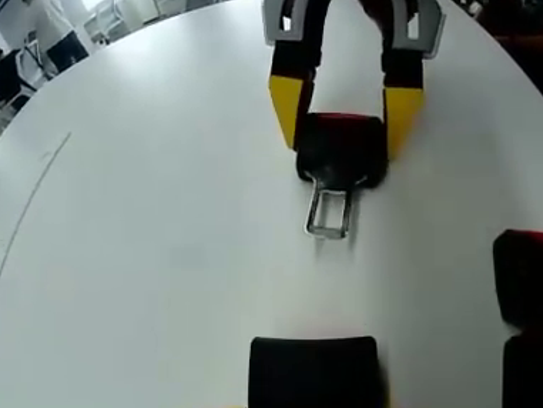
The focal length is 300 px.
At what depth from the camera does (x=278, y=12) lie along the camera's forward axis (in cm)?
15.4

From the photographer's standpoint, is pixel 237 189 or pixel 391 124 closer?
pixel 391 124

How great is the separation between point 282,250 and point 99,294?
0.415ft

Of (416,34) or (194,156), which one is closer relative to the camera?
(416,34)

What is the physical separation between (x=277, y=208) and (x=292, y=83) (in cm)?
7.5

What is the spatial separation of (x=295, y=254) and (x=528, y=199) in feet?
0.523

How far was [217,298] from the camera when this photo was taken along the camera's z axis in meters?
0.152

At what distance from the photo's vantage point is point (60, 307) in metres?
0.174

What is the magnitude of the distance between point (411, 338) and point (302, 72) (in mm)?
154

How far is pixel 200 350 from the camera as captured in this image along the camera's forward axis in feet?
0.452

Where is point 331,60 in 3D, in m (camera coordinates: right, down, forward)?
(0.054, -0.145, 0.273)

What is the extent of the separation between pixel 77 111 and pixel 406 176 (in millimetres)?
427

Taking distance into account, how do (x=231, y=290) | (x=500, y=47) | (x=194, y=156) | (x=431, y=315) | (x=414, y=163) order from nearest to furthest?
(x=431, y=315)
(x=231, y=290)
(x=414, y=163)
(x=194, y=156)
(x=500, y=47)

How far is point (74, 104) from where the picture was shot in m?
0.385

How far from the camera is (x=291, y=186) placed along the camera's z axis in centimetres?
18.6

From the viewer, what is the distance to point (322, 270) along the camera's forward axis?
0.490 feet

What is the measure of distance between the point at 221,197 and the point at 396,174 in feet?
0.363

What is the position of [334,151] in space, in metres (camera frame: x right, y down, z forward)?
(0.034, -0.030, 0.166)

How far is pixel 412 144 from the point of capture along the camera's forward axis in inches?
7.42

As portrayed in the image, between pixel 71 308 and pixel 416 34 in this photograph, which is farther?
pixel 71 308

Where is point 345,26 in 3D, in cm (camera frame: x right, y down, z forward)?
(8.2, -22.9, 32.7)

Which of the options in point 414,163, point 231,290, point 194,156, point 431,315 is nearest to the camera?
point 431,315

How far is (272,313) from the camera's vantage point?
14.2cm
